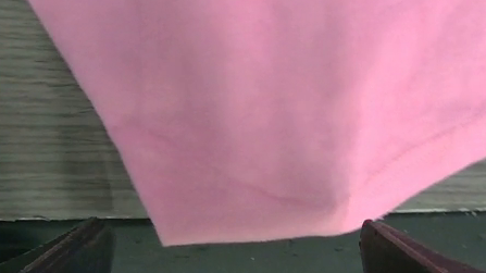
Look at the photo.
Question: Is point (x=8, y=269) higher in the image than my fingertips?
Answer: No.

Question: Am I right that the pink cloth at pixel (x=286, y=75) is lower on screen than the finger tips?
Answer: No.

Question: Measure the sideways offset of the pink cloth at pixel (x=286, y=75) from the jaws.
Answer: 18mm to the right or so.

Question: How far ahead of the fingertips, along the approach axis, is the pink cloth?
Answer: About 43mm along the axis.

